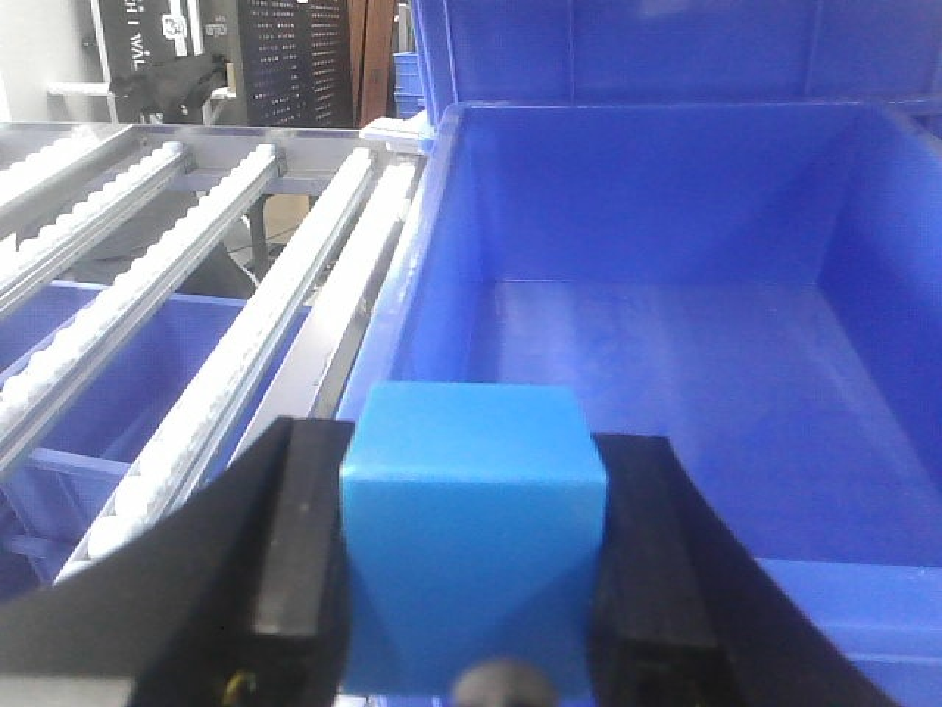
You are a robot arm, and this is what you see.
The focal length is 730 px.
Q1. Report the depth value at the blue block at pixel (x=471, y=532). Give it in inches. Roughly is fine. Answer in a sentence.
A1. Relative to the camera, the blue block at pixel (x=471, y=532) sits at a depth of 4 in.

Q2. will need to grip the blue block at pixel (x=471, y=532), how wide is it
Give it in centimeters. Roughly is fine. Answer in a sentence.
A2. From the image, the width of the blue block at pixel (x=471, y=532) is estimated at 3 cm.

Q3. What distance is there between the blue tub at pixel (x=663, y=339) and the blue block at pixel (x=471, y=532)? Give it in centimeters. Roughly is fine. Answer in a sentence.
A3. The distance separating the blue tub at pixel (x=663, y=339) and the blue block at pixel (x=471, y=532) is roughly 53 cm.

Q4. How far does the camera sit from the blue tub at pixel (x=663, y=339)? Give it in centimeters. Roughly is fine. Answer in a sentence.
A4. The distance between the lens and the blue tub at pixel (x=663, y=339) is 59 cm.

